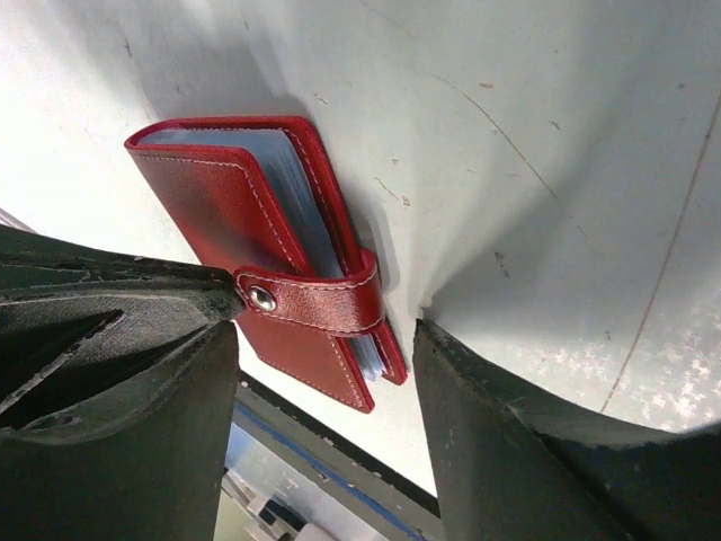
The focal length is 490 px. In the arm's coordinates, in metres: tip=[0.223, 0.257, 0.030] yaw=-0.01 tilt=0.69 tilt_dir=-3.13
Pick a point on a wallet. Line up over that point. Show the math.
Wallet: at (234, 169)
Going straight down, the gripper lands at: (325, 328)
Gap right in the image ≈ -0.028 m
Gap up in the image ≈ 0.049 m
Image right, in the arm's axes = (cos(yaw), sin(yaw)) = (cos(-0.01), sin(-0.01)) = (1.000, -0.010)
Image up, in the arm's axes = (-sin(yaw), cos(yaw)) = (0.010, 1.000)
Move = gap right × image right + gap up × image up = -0.028 × (1.000, -0.010) + 0.049 × (0.010, 1.000) = (-0.028, 0.049) m
New position = tip + move = (0.223, 0.257) + (-0.028, 0.049) = (0.195, 0.306) m
Length of the move = √((-0.028)² + 0.049²) = 0.056 m
Already lined up (within 0.02 m)? 0.056 ≥ 0.02, so no
